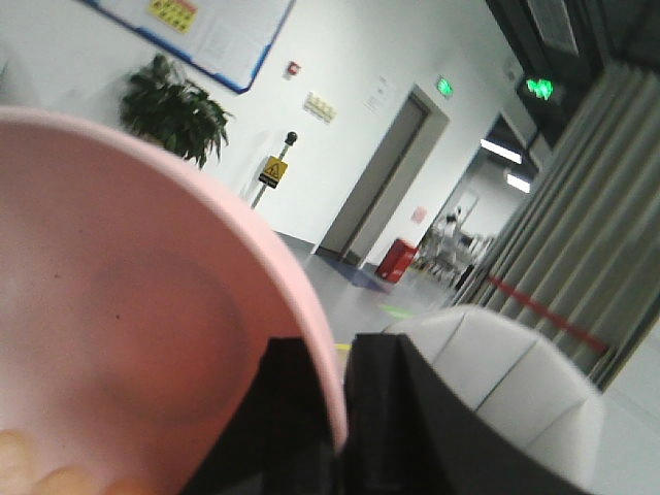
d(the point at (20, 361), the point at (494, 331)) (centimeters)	107.4
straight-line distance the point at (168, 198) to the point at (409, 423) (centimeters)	7.7
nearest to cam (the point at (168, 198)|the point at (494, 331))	point at (168, 198)
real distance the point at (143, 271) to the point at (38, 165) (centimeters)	4.1
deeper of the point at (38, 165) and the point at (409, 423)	point at (38, 165)
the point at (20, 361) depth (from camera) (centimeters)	14.8
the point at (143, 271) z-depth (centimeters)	14.7
